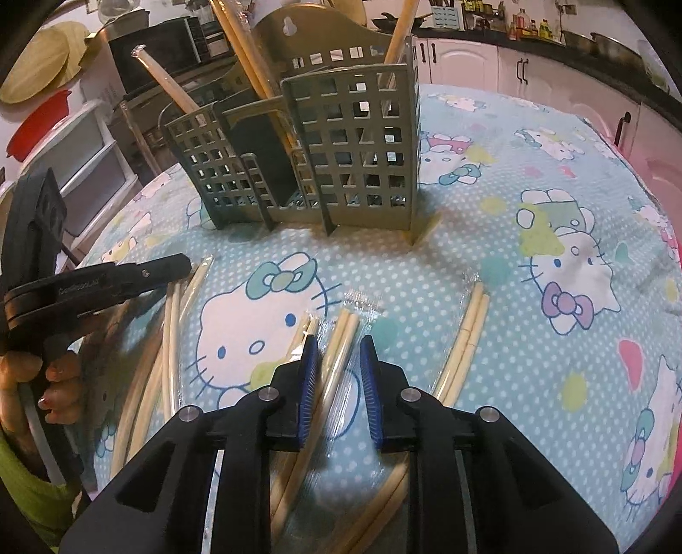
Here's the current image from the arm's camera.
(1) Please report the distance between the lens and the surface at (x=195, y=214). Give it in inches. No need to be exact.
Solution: Maybe 9 inches.
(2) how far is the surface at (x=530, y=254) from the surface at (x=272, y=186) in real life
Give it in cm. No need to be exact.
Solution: The distance is about 18 centimeters.
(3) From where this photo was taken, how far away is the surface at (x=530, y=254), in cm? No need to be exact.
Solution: About 13 centimeters from the camera.
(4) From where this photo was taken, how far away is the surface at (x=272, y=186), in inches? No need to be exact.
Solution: Approximately 7 inches.
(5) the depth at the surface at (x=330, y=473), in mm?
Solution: I'd estimate 90 millimeters.
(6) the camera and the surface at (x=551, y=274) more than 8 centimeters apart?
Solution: Yes
